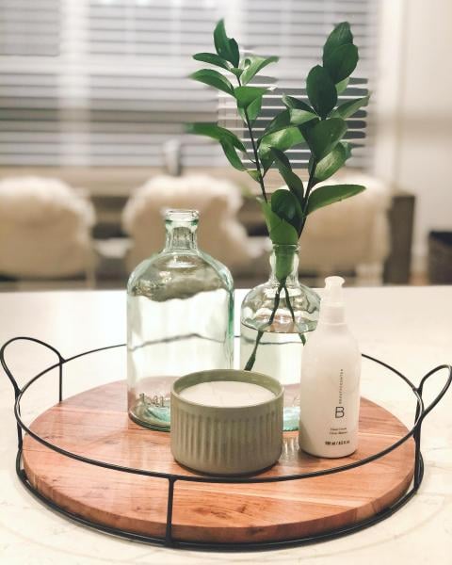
Tell me the distance from the viewpoint to the white fur throw near (189,197).
Answer:
approx. 3.75 metres
What is the depth value of the white pump bottle near (330,380)?
Answer:
approx. 1.19 metres
Which one's further back, the pump dispenser nozzle near (332,301) or the clear glass bottle near (176,319)?
Answer:
the clear glass bottle
